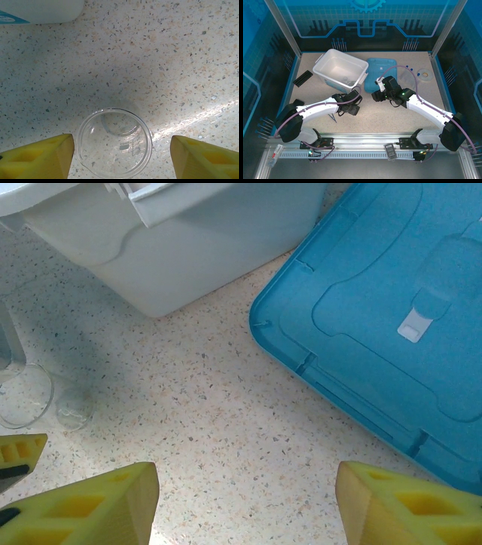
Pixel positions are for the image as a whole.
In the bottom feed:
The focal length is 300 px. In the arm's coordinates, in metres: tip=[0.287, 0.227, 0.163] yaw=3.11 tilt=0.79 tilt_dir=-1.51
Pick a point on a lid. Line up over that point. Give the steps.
Lid: pixel (376, 296)
Spot straight below the gripper: (264, 470)
Error right in the image ≈ 0.105 m
Error up in the image ≈ 0.145 m
Image right, in the arm's axes = (cos(yaw), sin(yaw)) = (cos(3.11), sin(3.11)) = (-1.000, 0.032)
Image up, in the arm's axes = (-sin(yaw), cos(yaw)) = (-0.032, -1.000)
Move = error right × image right + error up × image up = 0.105 × (-1.000, 0.032) + 0.145 × (-0.032, -1.000) = (-0.110, -0.142) m
Goal = tip + move = (0.287, 0.227) + (-0.110, -0.142) = (0.177, 0.085) m
Length of the move = √((-0.110)² + (-0.142)²) = 0.180 m
Lined up before moving (within 0.02 m)? 0.180 ≥ 0.02, so no
